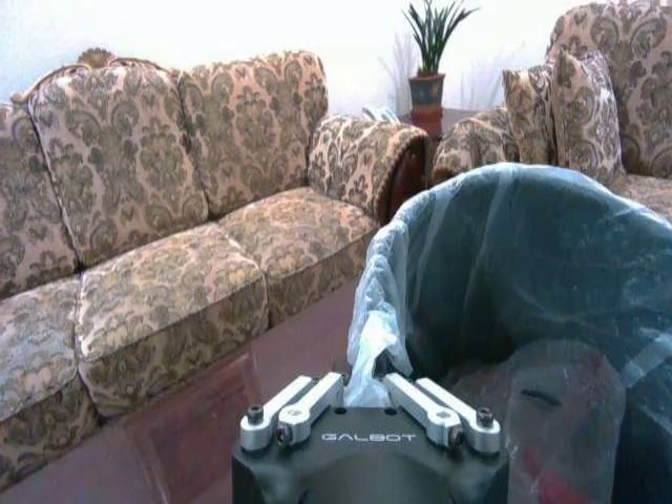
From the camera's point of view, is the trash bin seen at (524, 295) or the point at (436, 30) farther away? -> The point at (436, 30) is the more distant one.
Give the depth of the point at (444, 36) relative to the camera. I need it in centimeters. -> 239.9 centimeters.
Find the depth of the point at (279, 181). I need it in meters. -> Maybe 1.807 meters.
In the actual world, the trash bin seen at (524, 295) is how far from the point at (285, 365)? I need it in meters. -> My estimate is 0.573 meters.
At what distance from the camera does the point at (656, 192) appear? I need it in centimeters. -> Looks like 127.7 centimeters.
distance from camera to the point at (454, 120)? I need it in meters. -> 2.351 meters.
